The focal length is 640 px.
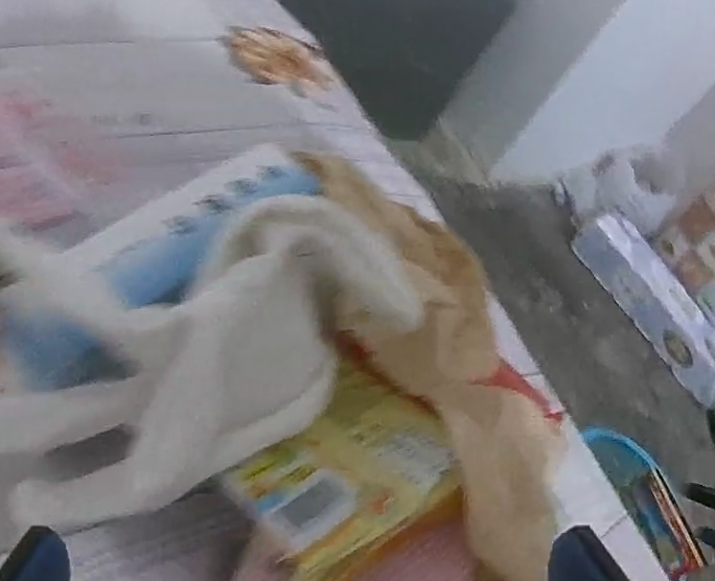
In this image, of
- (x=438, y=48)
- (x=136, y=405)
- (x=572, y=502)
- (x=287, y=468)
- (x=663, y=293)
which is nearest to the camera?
(x=136, y=405)

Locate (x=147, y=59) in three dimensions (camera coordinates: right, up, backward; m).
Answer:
(-0.129, 0.151, -0.379)

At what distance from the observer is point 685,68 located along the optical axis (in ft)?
4.430

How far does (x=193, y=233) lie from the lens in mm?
208

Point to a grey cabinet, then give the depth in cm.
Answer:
[386,9], 103.3 cm

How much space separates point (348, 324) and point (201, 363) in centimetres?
7.0

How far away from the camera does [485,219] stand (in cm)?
133.1

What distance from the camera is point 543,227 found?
1.434 m

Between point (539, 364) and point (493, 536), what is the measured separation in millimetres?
957

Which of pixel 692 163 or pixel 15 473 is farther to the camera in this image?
pixel 692 163

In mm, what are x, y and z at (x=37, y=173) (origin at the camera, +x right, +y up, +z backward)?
(-132, 52, -243)

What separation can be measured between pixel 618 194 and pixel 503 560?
1.443 meters

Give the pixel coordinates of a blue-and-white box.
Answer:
(156, 250)

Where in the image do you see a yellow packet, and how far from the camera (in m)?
(354, 490), 0.203 m

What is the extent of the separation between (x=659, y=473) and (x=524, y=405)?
59.2 centimetres

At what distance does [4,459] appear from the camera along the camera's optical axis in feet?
0.651

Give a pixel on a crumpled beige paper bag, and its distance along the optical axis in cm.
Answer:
[469,375], 23.9 cm

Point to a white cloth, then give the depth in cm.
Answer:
(239, 354), 18.6 cm

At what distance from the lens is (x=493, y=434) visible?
235mm

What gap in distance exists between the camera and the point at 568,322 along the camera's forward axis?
1249 mm

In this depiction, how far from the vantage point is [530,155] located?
4.701ft

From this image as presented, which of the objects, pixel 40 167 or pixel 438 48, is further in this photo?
pixel 438 48
